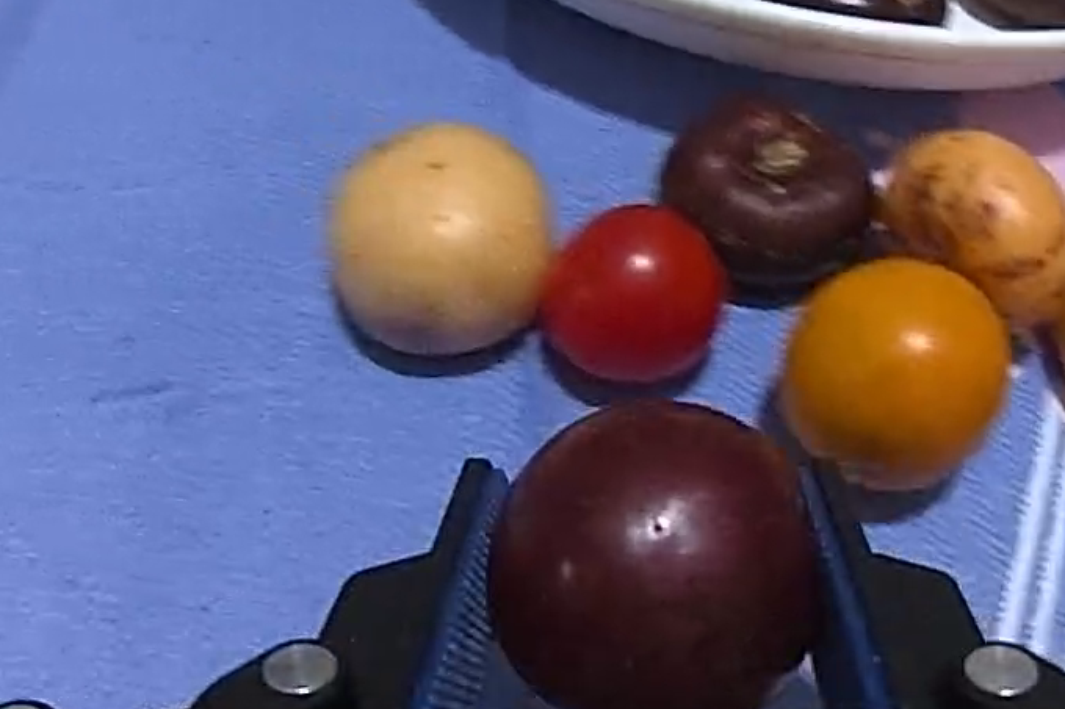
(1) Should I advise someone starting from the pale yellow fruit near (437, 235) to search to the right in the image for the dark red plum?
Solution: yes
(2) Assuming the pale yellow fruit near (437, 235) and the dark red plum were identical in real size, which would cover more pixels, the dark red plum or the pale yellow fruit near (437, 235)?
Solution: the dark red plum
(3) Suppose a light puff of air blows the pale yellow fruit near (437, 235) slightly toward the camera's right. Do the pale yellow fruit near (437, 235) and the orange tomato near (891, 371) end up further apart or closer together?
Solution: closer together
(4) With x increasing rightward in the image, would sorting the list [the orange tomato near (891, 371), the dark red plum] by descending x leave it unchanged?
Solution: yes
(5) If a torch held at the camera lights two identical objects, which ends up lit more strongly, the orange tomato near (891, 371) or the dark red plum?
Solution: the dark red plum
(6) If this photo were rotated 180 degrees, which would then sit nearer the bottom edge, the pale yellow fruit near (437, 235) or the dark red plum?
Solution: the pale yellow fruit
